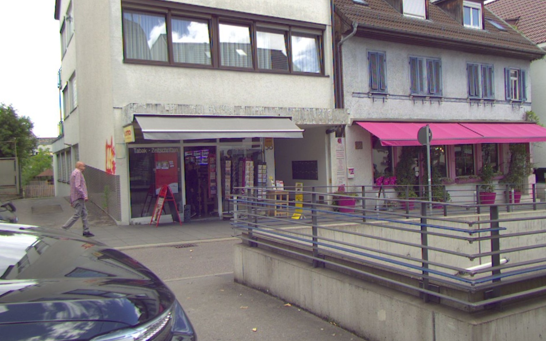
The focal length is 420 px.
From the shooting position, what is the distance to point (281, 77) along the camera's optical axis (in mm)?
14217

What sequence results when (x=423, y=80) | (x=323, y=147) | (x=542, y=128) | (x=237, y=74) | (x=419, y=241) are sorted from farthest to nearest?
(x=542, y=128) > (x=423, y=80) > (x=323, y=147) > (x=237, y=74) > (x=419, y=241)

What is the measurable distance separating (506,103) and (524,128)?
1565 millimetres

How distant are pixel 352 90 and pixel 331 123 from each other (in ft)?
5.01

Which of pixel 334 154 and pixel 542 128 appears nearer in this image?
pixel 334 154

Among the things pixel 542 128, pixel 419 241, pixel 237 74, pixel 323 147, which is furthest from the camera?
pixel 542 128

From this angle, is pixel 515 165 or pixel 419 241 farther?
pixel 515 165

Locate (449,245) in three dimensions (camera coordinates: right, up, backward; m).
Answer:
(3.04, -1.25, -7.59)

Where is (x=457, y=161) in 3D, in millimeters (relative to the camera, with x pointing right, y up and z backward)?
(9664, 472, -22903)

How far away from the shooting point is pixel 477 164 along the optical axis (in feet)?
65.5

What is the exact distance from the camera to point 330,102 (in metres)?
15.4

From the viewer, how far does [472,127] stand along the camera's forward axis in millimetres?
18594

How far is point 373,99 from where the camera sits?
16.7 metres

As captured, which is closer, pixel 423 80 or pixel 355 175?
pixel 355 175

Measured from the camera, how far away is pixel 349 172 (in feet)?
52.2

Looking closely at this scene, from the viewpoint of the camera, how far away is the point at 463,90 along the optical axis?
64.5 ft

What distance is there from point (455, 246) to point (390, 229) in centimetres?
170

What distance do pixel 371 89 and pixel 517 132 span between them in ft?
25.6

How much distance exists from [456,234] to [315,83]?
8.63 metres

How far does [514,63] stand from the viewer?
21.9m

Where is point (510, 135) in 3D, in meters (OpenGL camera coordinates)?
(10.30, 1.48, -19.12)

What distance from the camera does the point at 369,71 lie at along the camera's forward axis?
16466 mm

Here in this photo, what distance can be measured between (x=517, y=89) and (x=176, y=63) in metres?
18.0
